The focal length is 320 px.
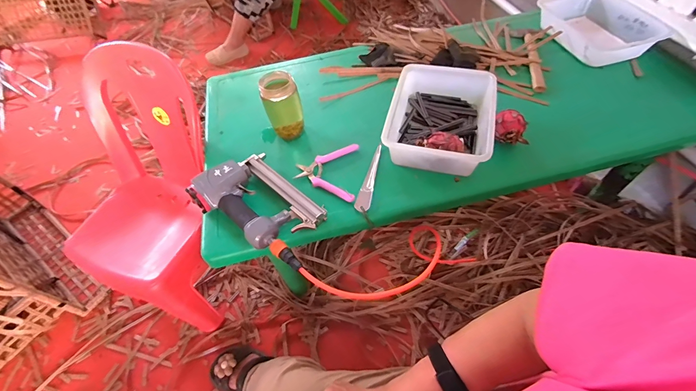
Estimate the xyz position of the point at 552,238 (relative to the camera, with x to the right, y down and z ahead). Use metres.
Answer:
(0.650, 0.138, 1.016)

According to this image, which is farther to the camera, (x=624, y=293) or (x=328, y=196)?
(x=328, y=196)

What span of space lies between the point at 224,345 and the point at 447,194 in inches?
29.66

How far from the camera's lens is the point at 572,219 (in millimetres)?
1088

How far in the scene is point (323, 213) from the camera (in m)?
0.59

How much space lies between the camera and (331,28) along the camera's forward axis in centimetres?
205.3

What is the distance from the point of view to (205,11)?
2.20 metres

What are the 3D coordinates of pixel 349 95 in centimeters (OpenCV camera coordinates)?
(0.5, -25.7, 81.9)

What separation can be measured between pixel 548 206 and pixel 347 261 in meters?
0.74

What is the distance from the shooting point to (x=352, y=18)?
82.46 inches

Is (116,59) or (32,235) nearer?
(116,59)

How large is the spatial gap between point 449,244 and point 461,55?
1.937 feet

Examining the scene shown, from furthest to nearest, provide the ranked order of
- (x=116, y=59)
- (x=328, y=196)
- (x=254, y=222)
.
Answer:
(x=116, y=59)
(x=328, y=196)
(x=254, y=222)

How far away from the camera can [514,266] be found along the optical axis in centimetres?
98.4

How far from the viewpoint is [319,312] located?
0.96 m

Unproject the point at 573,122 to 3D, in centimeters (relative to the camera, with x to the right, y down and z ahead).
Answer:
(54.2, -17.5, 77.0)

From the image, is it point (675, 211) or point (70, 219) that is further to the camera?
point (70, 219)

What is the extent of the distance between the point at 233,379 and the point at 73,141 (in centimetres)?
137.7

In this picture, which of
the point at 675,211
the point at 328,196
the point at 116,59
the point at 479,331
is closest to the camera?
the point at 479,331

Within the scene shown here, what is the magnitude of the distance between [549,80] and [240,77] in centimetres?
82.2

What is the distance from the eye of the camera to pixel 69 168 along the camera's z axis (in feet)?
4.50

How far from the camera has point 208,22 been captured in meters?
2.11

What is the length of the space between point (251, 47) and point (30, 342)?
5.298 feet
